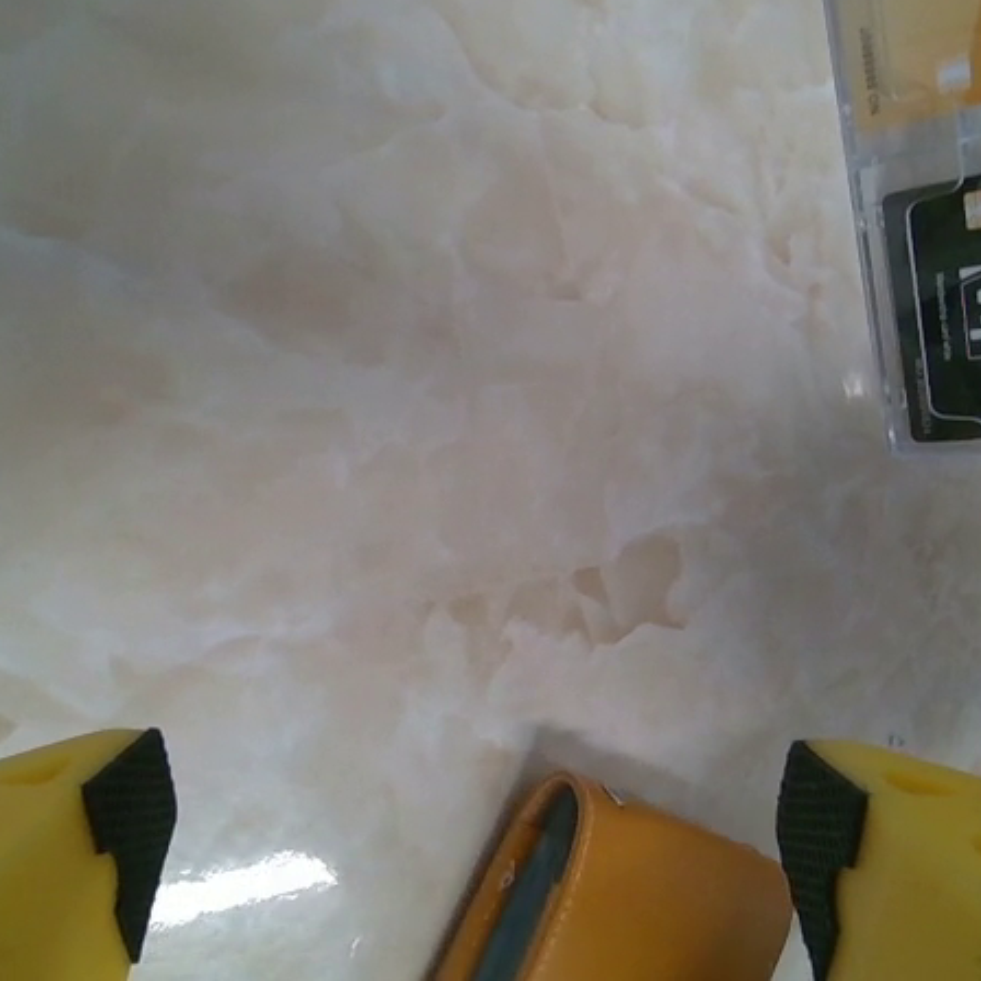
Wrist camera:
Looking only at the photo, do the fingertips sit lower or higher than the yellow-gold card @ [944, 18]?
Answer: lower
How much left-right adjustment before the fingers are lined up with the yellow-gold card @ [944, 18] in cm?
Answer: right: 13.5 centimetres
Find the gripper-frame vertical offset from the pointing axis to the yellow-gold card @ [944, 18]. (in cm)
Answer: up: 7.9 centimetres
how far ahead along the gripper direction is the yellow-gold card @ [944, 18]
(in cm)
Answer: ~20.9 centimetres
